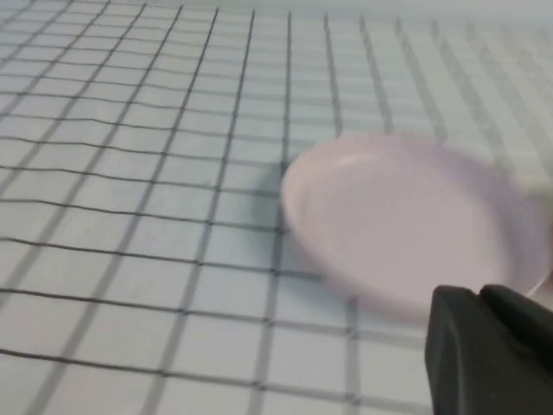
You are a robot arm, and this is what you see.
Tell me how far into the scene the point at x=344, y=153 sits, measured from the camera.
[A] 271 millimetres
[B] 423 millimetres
[B]
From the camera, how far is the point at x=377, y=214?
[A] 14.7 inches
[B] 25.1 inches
[A]
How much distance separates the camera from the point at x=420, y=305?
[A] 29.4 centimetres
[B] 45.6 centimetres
[A]
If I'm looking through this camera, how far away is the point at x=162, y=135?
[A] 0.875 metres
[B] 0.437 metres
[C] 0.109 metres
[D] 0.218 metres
[B]
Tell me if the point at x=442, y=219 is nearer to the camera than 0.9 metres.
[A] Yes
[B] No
[A]
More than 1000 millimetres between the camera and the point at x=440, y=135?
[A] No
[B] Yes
[A]
